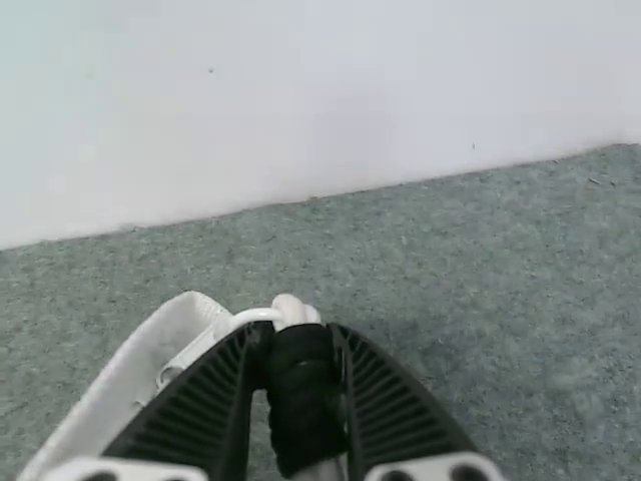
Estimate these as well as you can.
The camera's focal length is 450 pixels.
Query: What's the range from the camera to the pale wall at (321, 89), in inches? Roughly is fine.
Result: It's roughly 15 inches from the lens.
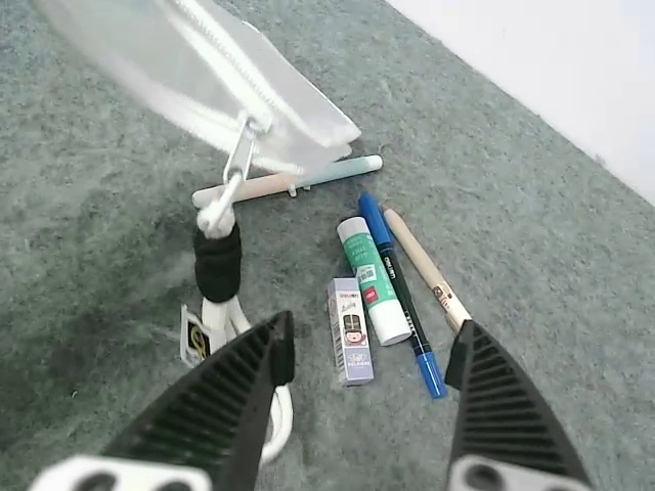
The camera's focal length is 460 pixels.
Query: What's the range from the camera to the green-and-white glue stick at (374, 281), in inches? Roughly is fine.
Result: It's roughly 11 inches from the lens.
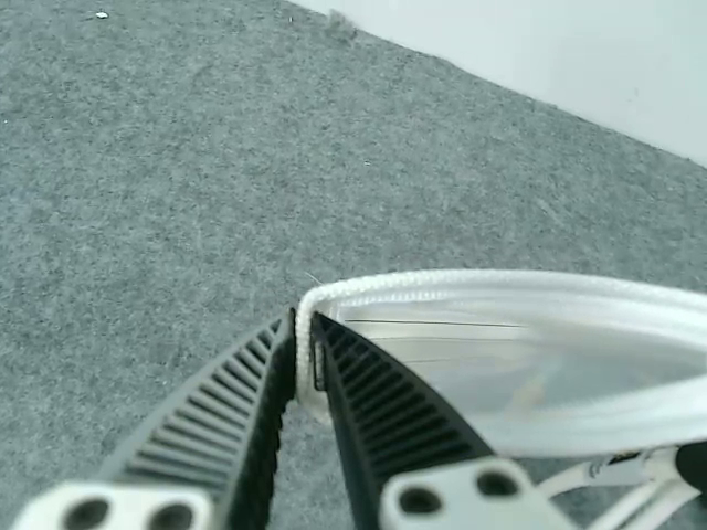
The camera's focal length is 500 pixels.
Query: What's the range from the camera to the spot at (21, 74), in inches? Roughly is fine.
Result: It's roughly 15 inches from the lens.
